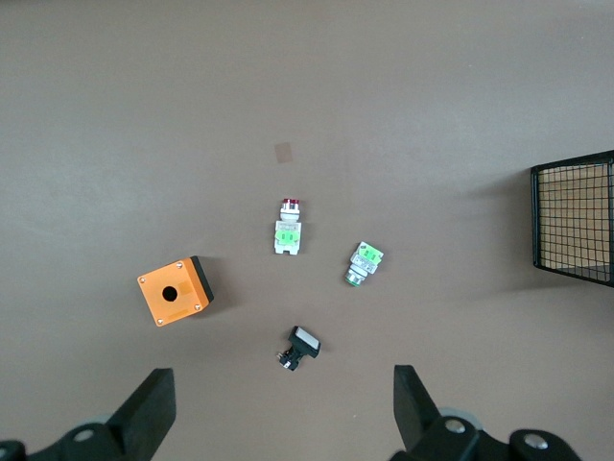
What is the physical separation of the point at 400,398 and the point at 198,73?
0.56 metres

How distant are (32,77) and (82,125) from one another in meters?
0.10

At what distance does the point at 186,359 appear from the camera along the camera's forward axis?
597 mm

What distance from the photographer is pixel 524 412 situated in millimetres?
596

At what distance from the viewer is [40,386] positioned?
1.976ft

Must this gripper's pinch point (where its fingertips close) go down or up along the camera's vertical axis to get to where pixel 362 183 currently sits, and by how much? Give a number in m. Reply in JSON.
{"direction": "up", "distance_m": 0.140}

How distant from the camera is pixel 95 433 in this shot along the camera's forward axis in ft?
0.34

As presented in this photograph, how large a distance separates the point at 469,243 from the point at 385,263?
0.14 metres

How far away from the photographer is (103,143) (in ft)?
1.88

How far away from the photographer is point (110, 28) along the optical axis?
0.56 metres

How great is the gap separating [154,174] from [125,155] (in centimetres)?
5.5

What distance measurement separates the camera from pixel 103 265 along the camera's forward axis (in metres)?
0.59

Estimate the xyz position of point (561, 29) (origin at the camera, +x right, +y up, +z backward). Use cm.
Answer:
(37.7, 30.7, -55.3)

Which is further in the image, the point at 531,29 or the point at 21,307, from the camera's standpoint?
the point at 21,307

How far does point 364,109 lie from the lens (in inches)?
22.24

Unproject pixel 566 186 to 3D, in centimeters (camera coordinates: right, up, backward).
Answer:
(35.6, 6.6, -51.1)

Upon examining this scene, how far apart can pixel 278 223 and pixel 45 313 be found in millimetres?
408

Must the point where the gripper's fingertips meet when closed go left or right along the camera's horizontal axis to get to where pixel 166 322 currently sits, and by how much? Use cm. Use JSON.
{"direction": "left", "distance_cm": 19.5}

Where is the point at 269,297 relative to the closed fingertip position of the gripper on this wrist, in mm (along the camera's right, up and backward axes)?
(-54, -37, -424)

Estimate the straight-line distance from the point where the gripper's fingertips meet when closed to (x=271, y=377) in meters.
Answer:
0.47

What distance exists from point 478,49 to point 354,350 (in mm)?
499

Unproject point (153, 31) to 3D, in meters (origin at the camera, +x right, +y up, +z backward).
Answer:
(-0.237, 0.308, -0.559)

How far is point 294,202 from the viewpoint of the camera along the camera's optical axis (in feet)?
1.84
